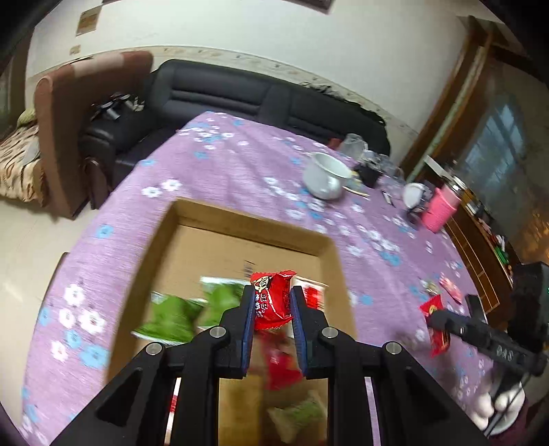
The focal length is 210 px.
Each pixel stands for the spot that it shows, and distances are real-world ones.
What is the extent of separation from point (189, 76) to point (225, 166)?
1.241 meters

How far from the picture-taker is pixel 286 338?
0.179 m

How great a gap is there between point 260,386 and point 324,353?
0.376 ft

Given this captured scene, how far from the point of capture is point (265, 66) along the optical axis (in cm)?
118.1

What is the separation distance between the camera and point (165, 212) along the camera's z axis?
0.208 metres

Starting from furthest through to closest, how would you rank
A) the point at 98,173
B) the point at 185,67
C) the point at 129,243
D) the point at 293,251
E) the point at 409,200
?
the point at 185,67
the point at 98,173
the point at 409,200
the point at 293,251
the point at 129,243

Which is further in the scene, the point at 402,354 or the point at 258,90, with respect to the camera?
the point at 258,90

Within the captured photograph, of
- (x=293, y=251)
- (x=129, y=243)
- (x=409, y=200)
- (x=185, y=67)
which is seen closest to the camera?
(x=129, y=243)

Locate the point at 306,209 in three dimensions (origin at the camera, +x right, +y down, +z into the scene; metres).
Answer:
(0.060, -0.045, 0.351)

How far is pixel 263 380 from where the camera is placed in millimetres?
150

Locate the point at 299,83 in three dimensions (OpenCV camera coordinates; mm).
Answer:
(214, -1158, 1284)

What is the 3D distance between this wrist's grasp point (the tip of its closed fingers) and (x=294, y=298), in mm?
28

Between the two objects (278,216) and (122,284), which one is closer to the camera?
(122,284)

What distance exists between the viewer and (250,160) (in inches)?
15.92

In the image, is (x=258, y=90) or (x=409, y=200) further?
(x=258, y=90)

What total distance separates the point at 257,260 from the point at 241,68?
5.227ft

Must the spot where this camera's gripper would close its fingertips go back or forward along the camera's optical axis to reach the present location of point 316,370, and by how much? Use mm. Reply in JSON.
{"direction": "back", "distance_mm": 66}

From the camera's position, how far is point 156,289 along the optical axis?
0.601 ft

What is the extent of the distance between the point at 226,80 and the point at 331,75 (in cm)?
79.7

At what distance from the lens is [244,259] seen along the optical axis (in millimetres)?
246

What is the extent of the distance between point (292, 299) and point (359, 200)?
41.8 cm

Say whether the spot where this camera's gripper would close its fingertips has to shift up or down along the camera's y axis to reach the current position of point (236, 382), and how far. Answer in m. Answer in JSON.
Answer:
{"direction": "down", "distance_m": 0.085}

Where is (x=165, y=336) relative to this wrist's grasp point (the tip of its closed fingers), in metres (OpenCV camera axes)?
(-0.081, 0.042, 0.004)

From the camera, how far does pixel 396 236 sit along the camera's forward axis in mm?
414

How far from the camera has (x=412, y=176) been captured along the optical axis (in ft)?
4.615

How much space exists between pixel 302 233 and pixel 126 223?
0.721 feet

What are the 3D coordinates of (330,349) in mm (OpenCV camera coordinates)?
(23, 43, 70)
